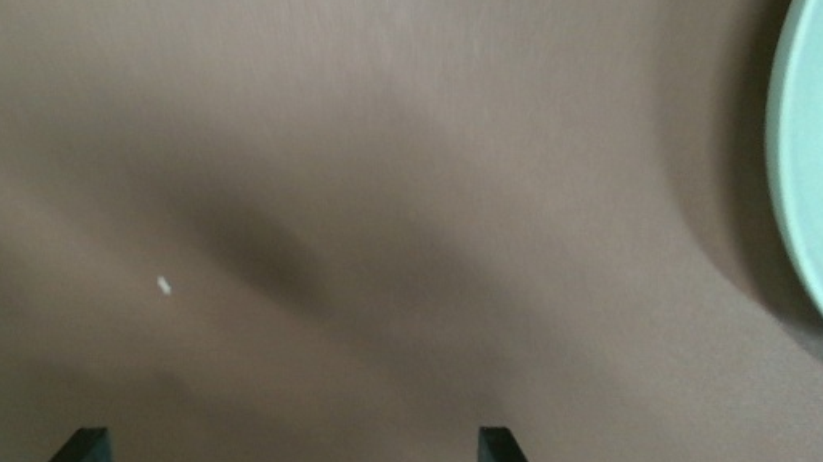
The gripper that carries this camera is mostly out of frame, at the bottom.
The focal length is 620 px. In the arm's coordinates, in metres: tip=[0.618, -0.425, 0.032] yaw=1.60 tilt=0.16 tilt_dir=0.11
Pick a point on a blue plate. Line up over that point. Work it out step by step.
Blue plate: pixel (806, 90)
Where the gripper would land: (302, 366)
Offset right in the image ≈ 0.145 m
Offset up in the image ≈ 0.087 m
Image right, in the arm's axes = (cos(yaw), sin(yaw)) = (cos(1.60), sin(1.60)) = (-0.029, 1.000)
Image up, in the arm's axes = (-sin(yaw), cos(yaw)) = (-1.000, -0.029)
Move = offset right × image right + offset up × image up = 0.145 × (-0.029, 1.000) + 0.087 × (-1.000, -0.029) = (-0.091, 0.142) m
New position = tip + move = (0.618, -0.425) + (-0.091, 0.142) = (0.527, -0.283) m
Distance to move = √((-0.091)² + 0.142²) = 0.169 m
Already lined up (within 0.02 m)? 0.169 ≥ 0.02, so no
